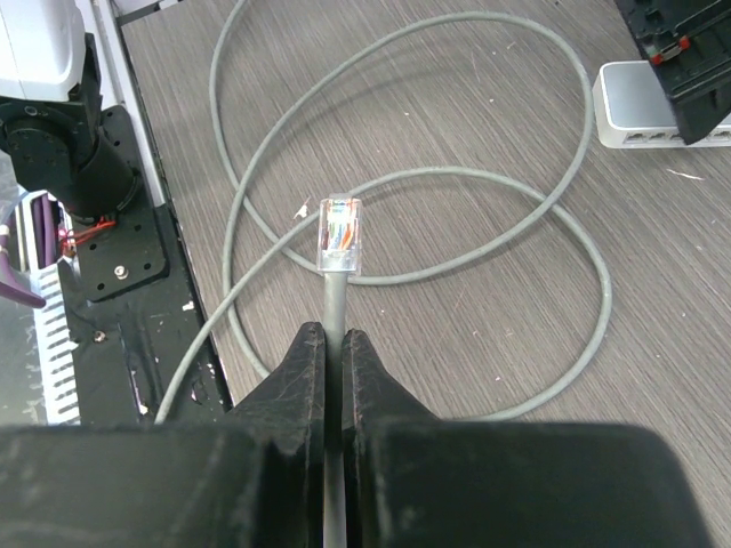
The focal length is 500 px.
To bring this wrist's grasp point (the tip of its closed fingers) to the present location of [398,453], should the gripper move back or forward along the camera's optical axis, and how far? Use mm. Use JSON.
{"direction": "back", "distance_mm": 114}

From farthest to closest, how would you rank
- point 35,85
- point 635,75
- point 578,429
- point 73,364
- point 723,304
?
point 635,75 > point 73,364 > point 723,304 > point 35,85 > point 578,429

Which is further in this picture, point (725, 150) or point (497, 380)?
point (725, 150)

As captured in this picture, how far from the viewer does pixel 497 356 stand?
0.335m

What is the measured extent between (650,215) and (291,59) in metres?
0.342

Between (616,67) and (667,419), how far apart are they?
0.269 metres

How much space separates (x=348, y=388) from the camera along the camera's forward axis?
0.096m

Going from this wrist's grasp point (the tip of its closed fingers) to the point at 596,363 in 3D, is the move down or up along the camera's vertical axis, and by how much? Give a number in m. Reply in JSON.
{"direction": "down", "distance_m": 0.039}

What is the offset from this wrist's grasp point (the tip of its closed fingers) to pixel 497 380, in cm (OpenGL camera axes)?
(9.5, -5.1, -17.9)

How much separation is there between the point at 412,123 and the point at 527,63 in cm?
11.7

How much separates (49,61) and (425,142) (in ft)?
0.889

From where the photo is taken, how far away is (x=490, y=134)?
41.3 cm

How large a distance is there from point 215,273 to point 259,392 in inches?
12.25

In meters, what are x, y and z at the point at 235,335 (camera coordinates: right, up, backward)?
(-0.095, -0.045, -0.356)

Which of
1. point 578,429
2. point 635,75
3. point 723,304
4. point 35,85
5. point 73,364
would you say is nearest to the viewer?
point 578,429

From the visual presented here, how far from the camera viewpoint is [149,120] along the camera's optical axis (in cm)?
46.6

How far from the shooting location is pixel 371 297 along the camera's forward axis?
0.364 m

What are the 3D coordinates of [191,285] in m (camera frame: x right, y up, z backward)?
(-0.138, -0.010, -0.385)

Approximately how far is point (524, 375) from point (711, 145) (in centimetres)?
23.3

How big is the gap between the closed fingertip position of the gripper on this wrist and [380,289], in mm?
217

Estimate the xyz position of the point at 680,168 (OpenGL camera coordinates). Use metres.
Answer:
(0.237, 0.080, -0.379)

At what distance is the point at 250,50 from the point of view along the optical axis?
0.488 m

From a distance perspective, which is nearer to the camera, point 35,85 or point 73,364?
point 35,85

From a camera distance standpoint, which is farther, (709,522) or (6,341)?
(6,341)

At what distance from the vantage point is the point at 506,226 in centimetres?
37.5

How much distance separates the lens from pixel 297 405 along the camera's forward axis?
3.34 inches

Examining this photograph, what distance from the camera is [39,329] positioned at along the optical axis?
379mm
